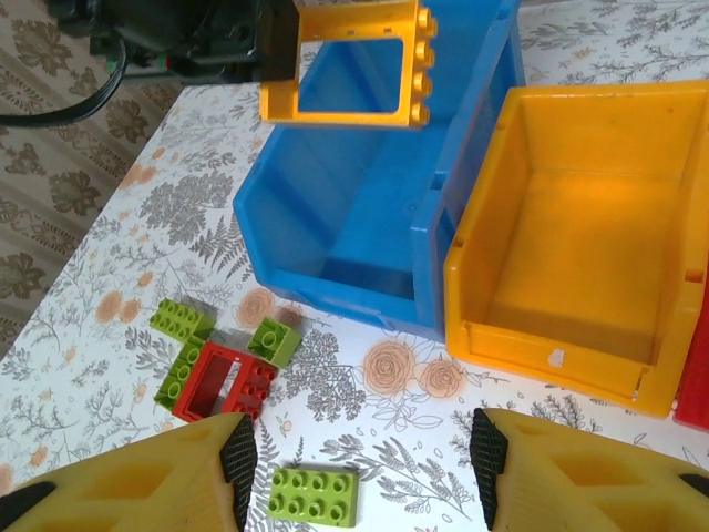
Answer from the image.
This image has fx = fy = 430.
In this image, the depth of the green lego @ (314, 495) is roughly 28.9 centimeters.
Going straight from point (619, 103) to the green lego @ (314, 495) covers 31.7 centimeters.
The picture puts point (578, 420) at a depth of 25.5 centimeters.
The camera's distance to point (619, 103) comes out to 26.0 centimeters.
